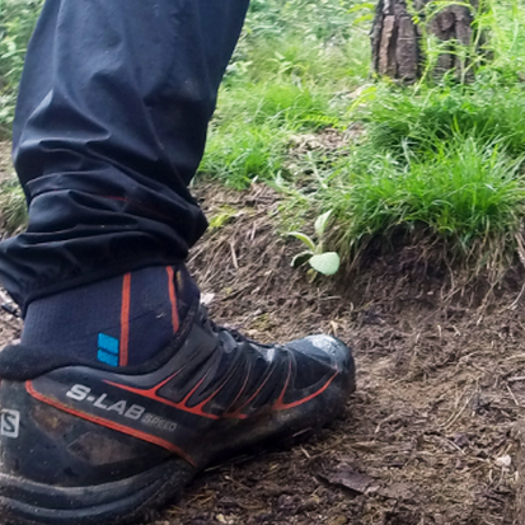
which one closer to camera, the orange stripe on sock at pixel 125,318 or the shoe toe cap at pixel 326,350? I'd say the orange stripe on sock.
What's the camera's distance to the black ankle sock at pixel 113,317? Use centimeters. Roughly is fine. I'd estimate 75 cm.
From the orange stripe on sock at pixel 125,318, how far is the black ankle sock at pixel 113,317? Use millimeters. ~7 mm
